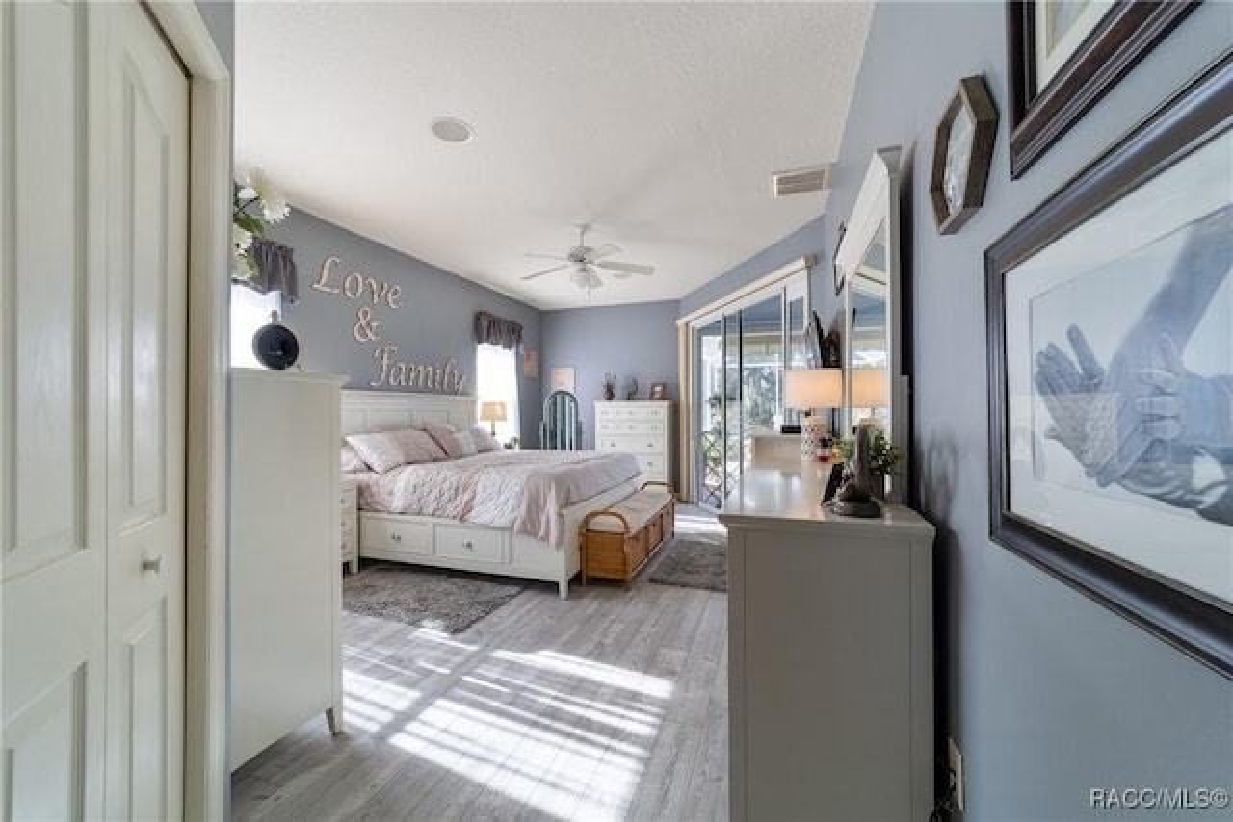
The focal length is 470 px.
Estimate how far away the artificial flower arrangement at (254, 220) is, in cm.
153.8
